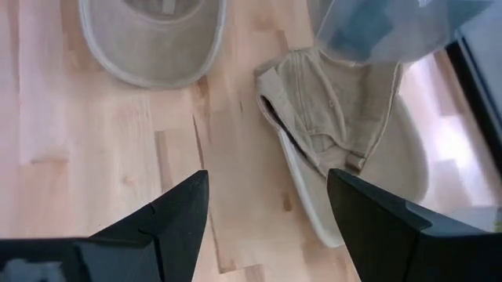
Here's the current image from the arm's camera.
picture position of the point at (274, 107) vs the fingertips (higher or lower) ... higher
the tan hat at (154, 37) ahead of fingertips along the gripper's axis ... 0.224 metres
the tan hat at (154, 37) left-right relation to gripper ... left
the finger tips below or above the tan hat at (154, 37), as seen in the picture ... below
